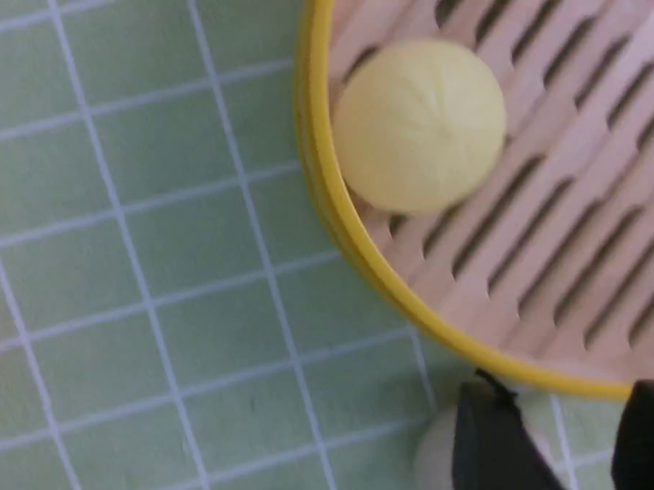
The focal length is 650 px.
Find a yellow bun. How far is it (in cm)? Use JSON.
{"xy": [419, 111], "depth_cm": 18.8}
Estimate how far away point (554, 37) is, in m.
0.225
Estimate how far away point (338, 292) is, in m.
0.254
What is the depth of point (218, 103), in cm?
24.3
